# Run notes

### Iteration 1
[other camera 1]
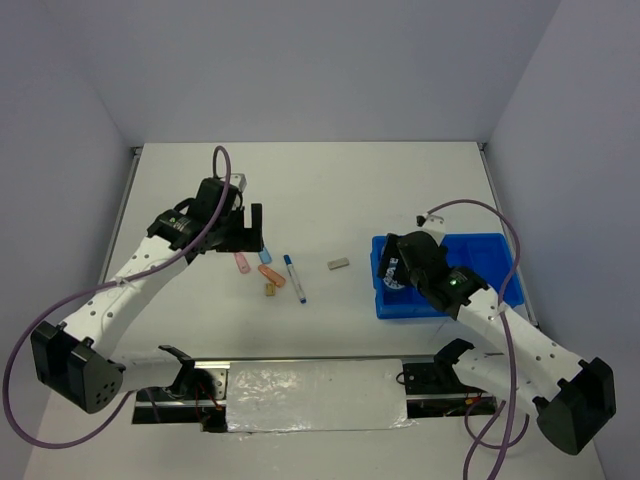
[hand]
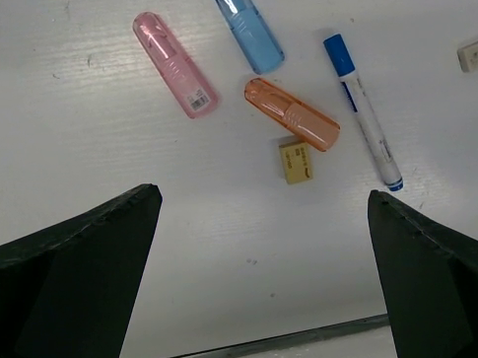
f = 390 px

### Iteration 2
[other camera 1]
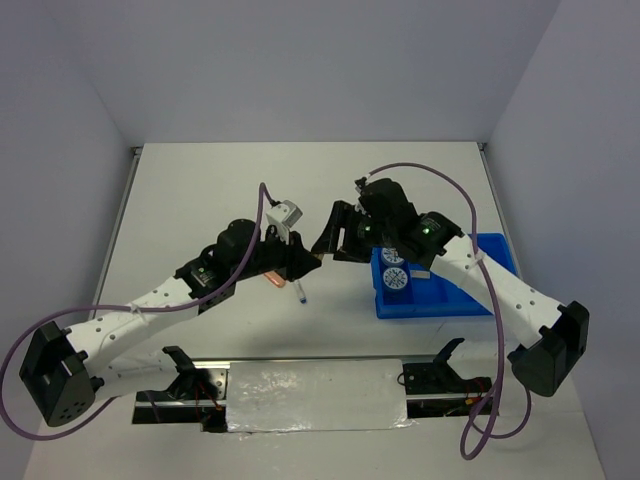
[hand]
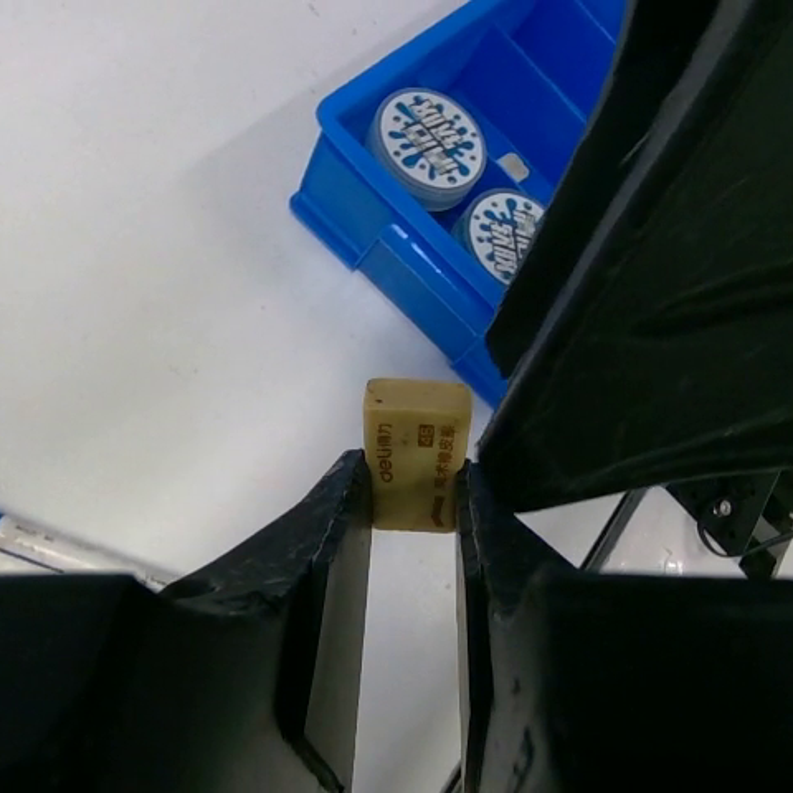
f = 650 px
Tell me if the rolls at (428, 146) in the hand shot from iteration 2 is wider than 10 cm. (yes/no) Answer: no
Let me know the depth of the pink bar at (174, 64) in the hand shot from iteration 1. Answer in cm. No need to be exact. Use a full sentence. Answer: The pink bar at (174, 64) in the hand shot from iteration 1 sits 29 cm from the camera.
